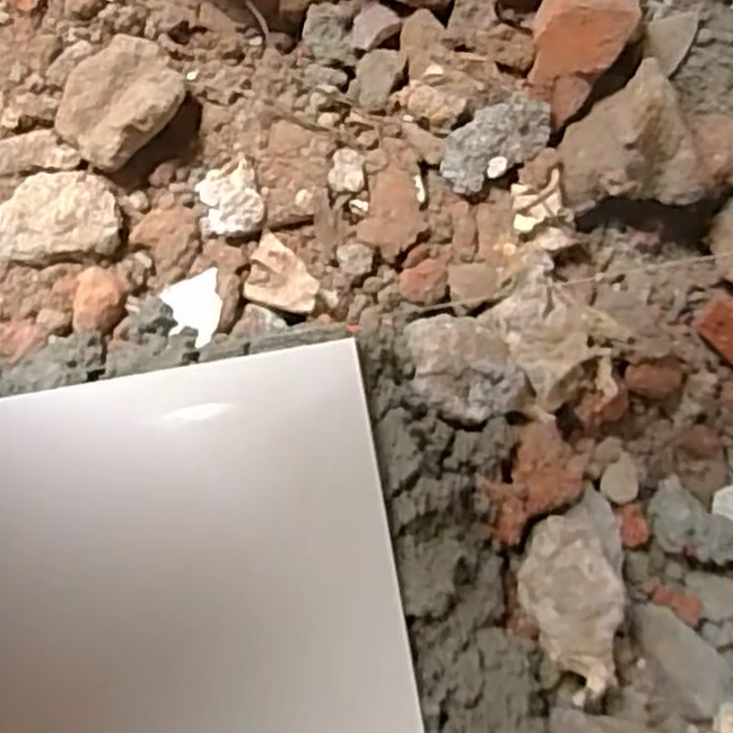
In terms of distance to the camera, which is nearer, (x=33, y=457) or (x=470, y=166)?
(x=33, y=457)

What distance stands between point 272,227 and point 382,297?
6.9cm

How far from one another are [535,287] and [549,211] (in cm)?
4.0

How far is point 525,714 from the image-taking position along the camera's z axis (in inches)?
16.38

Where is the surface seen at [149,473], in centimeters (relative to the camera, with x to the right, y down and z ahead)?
(-9.8, 4.7, 38.3)

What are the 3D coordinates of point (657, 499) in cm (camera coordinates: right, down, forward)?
(14.8, 6.6, 45.2)

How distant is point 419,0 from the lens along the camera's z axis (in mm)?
434

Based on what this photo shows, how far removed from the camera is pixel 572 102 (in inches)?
17.32

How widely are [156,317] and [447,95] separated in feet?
0.62

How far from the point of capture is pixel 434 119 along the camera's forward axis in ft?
1.42

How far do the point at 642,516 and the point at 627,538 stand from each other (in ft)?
0.04

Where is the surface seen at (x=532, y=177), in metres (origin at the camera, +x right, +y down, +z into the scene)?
(0.087, -0.100, 0.437)

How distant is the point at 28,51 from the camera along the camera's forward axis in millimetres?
443

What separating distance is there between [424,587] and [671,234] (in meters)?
0.23

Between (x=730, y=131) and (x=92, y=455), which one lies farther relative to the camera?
(x=730, y=131)

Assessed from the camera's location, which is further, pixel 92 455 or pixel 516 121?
pixel 516 121

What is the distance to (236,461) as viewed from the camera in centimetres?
38.3

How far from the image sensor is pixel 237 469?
382mm

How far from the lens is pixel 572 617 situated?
0.41 meters

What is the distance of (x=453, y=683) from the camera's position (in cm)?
40.0

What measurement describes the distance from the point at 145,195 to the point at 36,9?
0.12m
